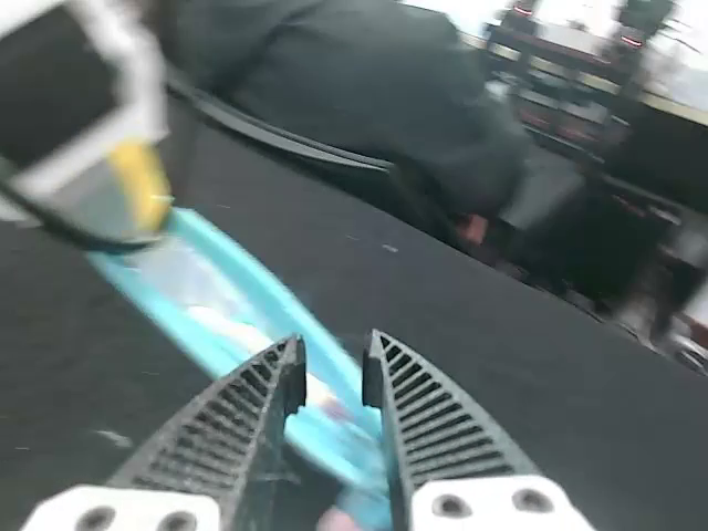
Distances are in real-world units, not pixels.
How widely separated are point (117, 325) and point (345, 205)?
0.247 metres

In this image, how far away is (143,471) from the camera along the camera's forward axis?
0.263 ft

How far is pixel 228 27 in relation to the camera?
0.615 meters

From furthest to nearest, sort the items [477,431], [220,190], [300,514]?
[220,190] > [300,514] > [477,431]

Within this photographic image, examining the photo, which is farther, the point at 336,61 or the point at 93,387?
the point at 336,61

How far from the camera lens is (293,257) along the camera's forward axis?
0.435 metres

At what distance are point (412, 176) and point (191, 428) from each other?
54.6cm

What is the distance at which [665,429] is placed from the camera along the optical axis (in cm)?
35.3

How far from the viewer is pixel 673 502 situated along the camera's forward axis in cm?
31.1

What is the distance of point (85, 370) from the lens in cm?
31.7

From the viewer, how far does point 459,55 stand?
56.9 cm

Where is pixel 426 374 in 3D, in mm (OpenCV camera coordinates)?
(14, 24, 110)

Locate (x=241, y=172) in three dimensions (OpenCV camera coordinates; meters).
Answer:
(-0.129, -0.099, 0.528)

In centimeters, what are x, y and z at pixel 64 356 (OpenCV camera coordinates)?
(-19.2, 5.8, 32.1)

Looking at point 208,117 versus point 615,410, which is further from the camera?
point 208,117

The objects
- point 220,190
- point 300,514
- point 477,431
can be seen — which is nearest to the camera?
point 477,431

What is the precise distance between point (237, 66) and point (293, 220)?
27.9cm

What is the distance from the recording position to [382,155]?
1.979 feet

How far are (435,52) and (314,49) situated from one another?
0.140 meters

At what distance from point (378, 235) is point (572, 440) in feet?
0.789

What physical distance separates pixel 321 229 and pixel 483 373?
0.659 ft

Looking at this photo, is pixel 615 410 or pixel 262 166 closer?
pixel 615 410

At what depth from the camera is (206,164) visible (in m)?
0.529
